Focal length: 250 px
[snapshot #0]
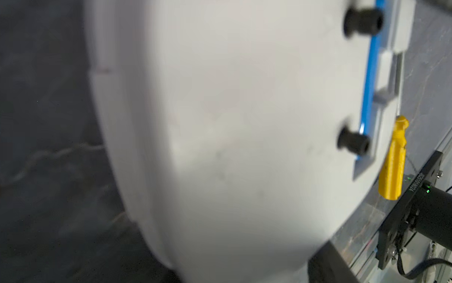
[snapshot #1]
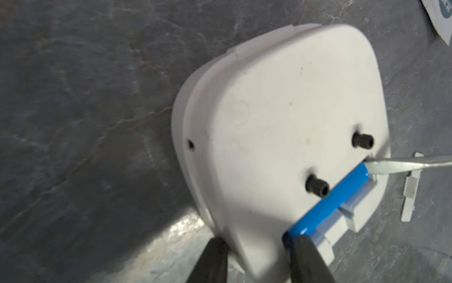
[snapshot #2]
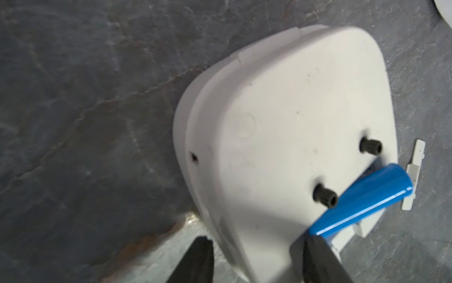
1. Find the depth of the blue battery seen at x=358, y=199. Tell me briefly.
About 0.097 m from the camera.
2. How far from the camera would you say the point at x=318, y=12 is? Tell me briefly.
Approximately 0.123 m.
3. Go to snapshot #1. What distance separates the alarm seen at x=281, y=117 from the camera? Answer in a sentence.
It's roughly 0.084 m from the lens.
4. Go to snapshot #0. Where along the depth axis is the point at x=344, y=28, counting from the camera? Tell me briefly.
Roughly 0.055 m from the viewpoint.
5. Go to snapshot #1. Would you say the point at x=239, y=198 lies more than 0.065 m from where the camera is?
Yep
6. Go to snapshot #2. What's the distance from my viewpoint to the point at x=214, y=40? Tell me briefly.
0.101 m, roughly.
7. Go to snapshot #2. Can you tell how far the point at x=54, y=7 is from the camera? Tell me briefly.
0.078 m or so.
